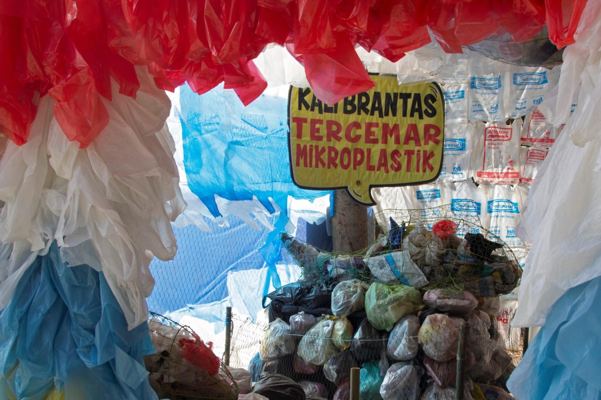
Not the pixel distance, the real one: how far is the yellow sign at (x=367, y=138) from the pile of trash bags at (x=385, y=343) (m)? Number only.
Answer:
1.31
How far into the scene is the pile of trash bags, counting from the camera (m)? Number only.
Answer:
4.04
will need to grip the green plastic bag at (x=391, y=304), how wide is it
Use m. Number only.
Answer:
0.32
Tell me how wide the yellow sign at (x=367, y=138) is. Use m. Number only.
Answer:
0.82
